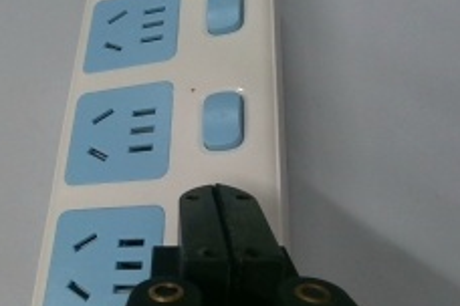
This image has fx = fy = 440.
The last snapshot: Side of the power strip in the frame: left.
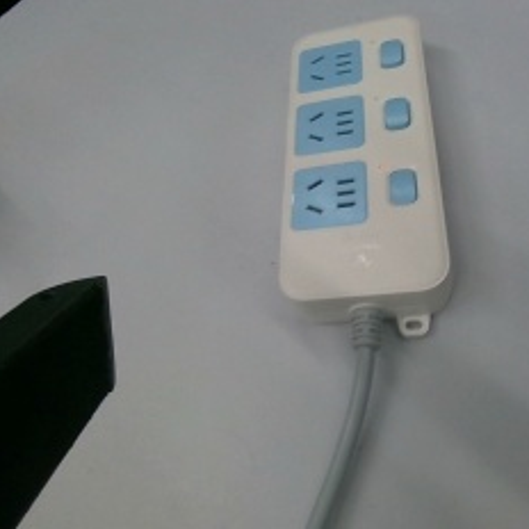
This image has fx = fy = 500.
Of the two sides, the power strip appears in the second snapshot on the right.
